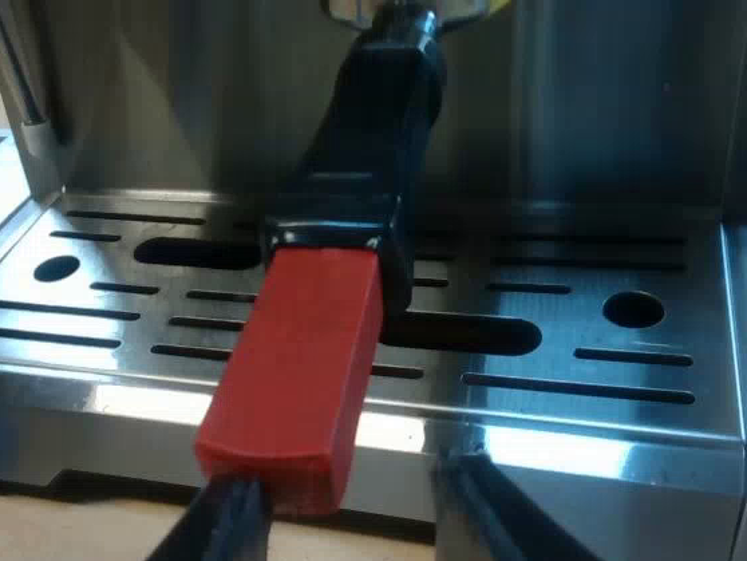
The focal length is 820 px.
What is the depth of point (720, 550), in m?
0.228
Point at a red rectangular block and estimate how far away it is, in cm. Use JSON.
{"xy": [284, 411], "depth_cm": 12.2}
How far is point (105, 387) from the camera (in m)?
0.278
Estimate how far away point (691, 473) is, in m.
0.223
